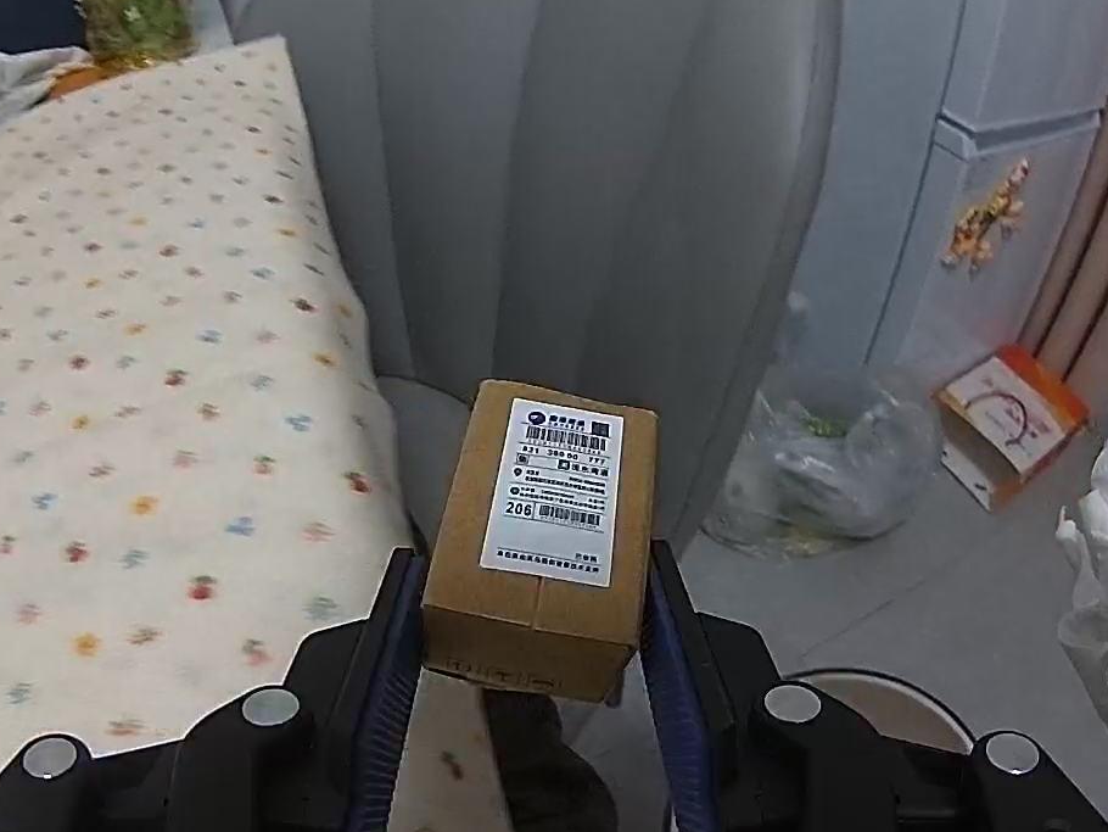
in camera coordinates (x right, y down, z forward), what is the position of the white tissue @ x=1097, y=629? use cm.
(14.3, 6.3, 13.9)
Give the white shipping label's coordinates in the camera frame, in cm, with axes x right, y down, z forward.
(0.4, 2.2, 11.1)
